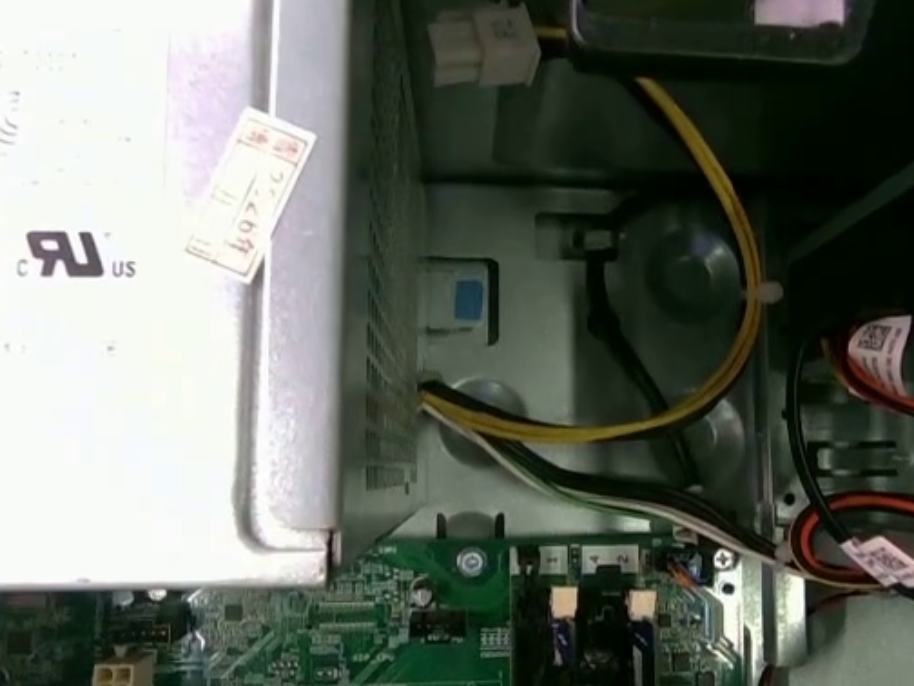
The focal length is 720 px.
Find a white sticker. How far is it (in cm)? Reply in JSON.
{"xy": [249, 193], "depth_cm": 6.4}
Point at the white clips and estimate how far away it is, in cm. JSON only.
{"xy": [563, 599], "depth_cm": 19.1}
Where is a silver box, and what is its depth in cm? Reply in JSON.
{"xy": [113, 333], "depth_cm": 6.2}
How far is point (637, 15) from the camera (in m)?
0.072
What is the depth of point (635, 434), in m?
0.186
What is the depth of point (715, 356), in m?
0.226
